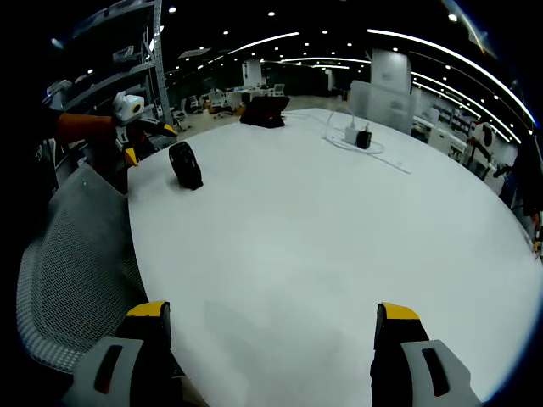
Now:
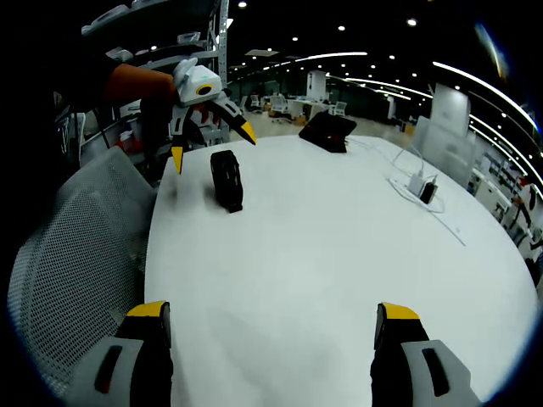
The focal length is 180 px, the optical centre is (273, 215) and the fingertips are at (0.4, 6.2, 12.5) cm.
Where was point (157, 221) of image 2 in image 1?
[134, 216]
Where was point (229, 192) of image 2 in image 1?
[189, 174]
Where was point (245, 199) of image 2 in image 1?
[204, 176]
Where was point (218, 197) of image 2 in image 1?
[180, 181]
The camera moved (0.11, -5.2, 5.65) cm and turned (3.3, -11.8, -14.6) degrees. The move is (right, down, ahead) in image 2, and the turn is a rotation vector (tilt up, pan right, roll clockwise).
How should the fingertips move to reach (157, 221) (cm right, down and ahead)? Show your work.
Same point in image 1: (134, 216)
Lens distortion: too large to triangulate
Depth by eye ~ 26.4 cm
Right of the camera ~ -20.1 cm
Down from the camera ~ 1.2 cm
Offset = (right, down, depth) - fingertips = (-20.1, 1.2, 26.4) - (0.4, 6.2, 12.5) = (-20.5, -5.0, 13.9) cm
Between the fingers? no
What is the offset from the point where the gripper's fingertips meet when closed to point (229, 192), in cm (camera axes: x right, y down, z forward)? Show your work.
Same point in image 1: (189, 174)
Lens distortion: too large to triangulate
Depth by eye ~ 30.2 cm
Right of the camera ~ -7.7 cm
Down from the camera ~ -4.0 cm
Offset = (right, down, depth) - fingertips = (-7.7, -4.0, 30.2) - (0.4, 6.2, 12.5) = (-8.1, -10.2, 17.7) cm
Between the fingers? no
